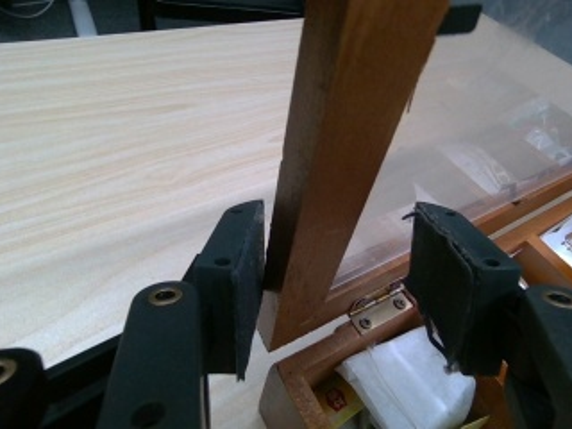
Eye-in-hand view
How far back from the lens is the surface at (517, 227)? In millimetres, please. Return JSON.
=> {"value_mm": 172}
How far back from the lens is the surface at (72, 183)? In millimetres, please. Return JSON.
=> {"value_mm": 219}
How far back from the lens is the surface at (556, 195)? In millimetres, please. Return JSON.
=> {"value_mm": 187}
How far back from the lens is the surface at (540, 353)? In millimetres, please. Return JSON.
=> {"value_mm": 59}
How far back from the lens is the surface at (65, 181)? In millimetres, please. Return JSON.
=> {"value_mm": 218}
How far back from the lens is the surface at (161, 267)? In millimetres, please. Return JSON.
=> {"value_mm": 191}
